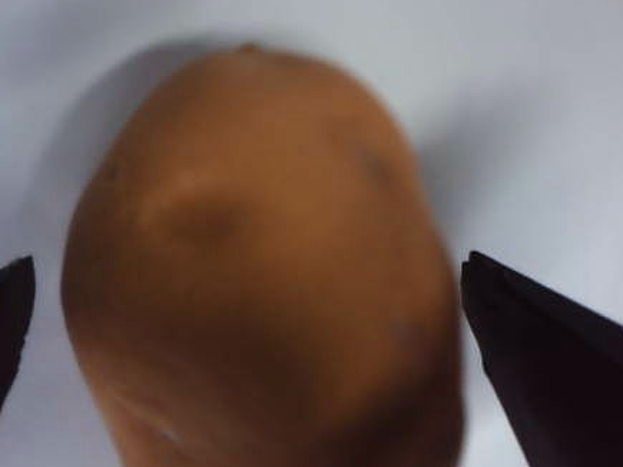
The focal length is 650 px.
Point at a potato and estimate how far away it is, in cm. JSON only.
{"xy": [262, 275], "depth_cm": 11.1}
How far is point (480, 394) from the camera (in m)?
0.102
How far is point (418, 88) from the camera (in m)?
0.170
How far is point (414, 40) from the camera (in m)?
0.172
